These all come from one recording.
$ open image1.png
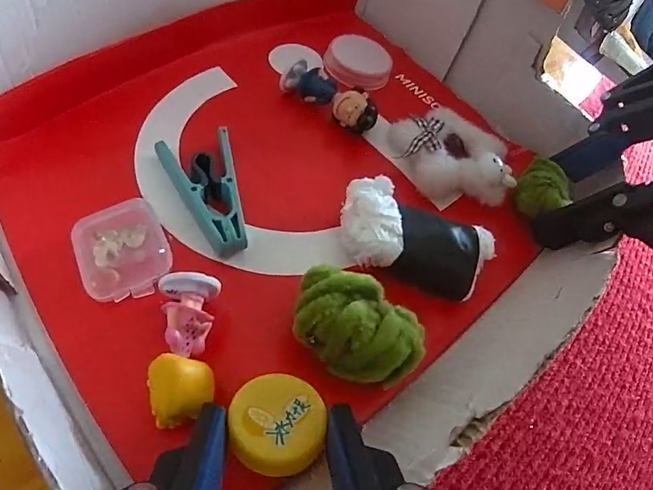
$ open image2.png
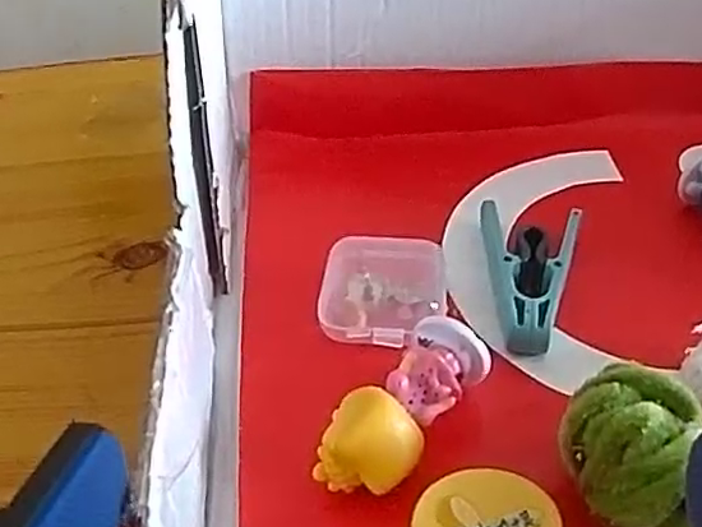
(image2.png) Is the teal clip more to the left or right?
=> Right
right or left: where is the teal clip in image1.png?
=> Left
